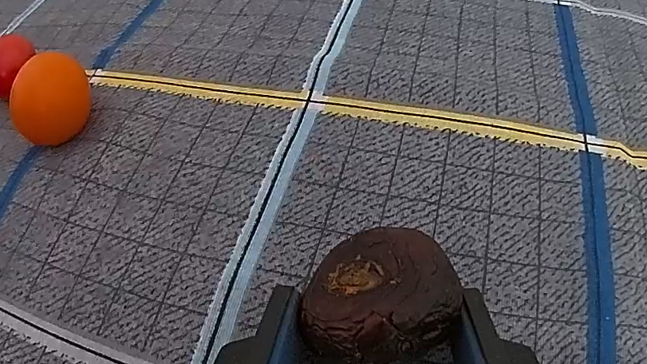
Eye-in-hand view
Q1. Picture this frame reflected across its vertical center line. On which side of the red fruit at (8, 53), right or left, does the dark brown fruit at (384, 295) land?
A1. Left

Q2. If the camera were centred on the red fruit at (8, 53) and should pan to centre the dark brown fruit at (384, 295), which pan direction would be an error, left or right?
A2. Left

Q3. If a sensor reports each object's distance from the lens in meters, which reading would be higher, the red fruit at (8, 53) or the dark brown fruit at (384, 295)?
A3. The red fruit

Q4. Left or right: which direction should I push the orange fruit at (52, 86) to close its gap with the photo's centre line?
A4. Right

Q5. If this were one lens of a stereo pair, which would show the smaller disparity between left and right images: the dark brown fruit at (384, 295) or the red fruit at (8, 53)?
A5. The red fruit

